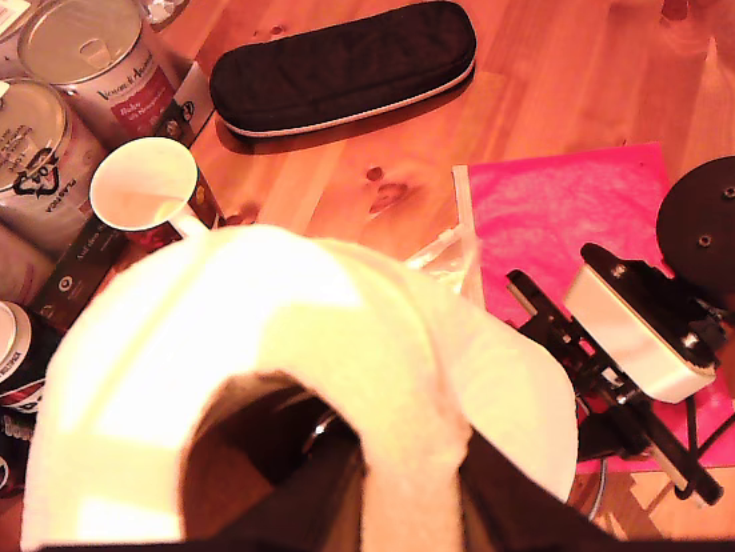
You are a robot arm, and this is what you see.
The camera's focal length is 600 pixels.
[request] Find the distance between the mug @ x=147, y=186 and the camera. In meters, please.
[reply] 0.478
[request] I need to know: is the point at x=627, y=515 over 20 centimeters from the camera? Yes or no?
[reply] Yes
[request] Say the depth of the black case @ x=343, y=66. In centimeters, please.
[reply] 53.1
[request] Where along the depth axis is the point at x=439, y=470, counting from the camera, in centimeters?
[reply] 9.1
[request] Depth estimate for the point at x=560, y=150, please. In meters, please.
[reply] 0.514
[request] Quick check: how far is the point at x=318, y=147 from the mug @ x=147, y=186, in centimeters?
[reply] 15.4
